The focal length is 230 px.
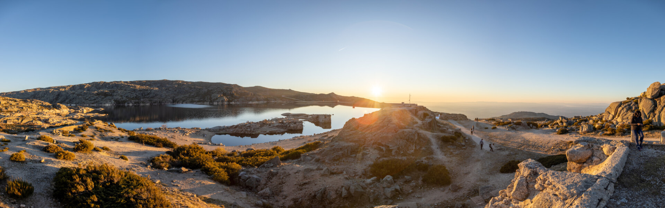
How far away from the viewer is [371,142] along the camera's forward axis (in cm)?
2492

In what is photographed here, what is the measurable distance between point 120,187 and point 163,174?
6079mm

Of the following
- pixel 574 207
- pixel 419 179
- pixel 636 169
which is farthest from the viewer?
pixel 419 179

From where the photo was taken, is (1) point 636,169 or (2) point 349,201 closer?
(1) point 636,169

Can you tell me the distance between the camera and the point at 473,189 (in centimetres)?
1395

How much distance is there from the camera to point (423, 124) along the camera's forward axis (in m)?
33.6

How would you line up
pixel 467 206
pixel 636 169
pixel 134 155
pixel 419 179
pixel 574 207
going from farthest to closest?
1. pixel 134 155
2. pixel 419 179
3. pixel 467 206
4. pixel 636 169
5. pixel 574 207

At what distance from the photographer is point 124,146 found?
77.0 ft

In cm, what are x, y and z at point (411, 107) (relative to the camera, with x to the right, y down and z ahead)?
(1801, 75, 5188)

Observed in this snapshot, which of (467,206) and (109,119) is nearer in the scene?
(467,206)

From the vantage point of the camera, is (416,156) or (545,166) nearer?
(545,166)

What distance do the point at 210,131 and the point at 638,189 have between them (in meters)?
61.0

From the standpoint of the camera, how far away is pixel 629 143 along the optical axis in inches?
394

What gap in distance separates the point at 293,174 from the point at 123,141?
74.4 ft

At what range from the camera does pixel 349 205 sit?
13.8 meters

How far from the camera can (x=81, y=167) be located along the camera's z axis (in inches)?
490

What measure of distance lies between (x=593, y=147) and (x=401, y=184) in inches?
374

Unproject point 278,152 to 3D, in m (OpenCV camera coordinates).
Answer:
(-6.18, 5.62, 26.44)

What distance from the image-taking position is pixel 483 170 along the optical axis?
17.6m

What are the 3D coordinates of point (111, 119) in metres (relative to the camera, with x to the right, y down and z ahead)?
(-75.15, 5.12, 77.81)

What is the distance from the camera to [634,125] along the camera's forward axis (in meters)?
10.3

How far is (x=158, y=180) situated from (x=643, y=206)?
66.5ft

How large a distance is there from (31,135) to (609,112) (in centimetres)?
6751
